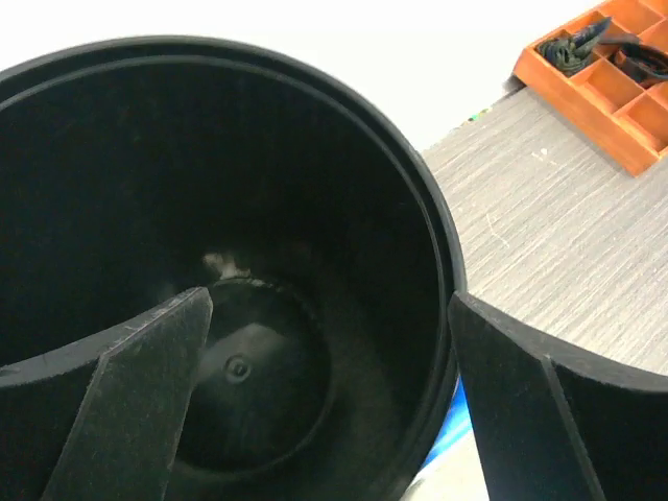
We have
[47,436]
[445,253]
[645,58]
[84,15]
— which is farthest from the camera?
[645,58]

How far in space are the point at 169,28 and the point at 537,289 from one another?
1.630ft

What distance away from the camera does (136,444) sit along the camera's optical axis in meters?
0.10

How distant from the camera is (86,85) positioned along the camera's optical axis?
0.696ft

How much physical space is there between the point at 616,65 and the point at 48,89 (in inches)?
30.03

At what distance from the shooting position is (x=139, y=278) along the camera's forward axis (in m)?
0.30

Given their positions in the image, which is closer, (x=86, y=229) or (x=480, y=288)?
(x=86, y=229)

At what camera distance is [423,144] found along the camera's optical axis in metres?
0.62

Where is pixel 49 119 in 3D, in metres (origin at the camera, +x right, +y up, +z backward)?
(-0.150, 0.070, -0.213)

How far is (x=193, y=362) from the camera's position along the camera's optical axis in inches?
5.27

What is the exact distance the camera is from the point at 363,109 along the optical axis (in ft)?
0.69

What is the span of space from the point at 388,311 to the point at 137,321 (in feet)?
0.53

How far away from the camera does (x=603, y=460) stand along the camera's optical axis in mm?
67

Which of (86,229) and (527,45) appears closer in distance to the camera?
(86,229)

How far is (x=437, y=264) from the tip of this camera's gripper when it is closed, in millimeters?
68

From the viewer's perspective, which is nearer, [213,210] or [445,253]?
[445,253]

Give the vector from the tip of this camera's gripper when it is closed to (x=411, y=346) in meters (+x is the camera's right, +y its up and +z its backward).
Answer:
(0.043, -0.032, -0.063)

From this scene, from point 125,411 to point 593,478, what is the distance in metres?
0.09

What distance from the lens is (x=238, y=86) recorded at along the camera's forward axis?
0.23 metres

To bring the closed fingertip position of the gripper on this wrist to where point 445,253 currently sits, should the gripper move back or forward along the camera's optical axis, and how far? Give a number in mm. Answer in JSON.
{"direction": "forward", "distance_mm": 39}

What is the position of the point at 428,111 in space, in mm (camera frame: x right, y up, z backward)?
(137, 205, -593)

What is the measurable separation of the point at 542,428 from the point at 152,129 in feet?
0.81

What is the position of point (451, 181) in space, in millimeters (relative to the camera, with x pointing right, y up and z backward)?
(170, 103, -593)

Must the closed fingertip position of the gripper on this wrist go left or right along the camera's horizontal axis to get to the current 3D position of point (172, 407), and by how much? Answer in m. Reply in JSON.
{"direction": "left", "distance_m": 0.044}

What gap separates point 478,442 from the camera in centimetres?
12.1

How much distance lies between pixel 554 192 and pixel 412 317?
0.49 metres

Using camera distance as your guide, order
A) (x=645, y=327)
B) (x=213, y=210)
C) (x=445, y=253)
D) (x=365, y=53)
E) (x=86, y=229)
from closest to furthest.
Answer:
(x=445, y=253), (x=86, y=229), (x=213, y=210), (x=365, y=53), (x=645, y=327)
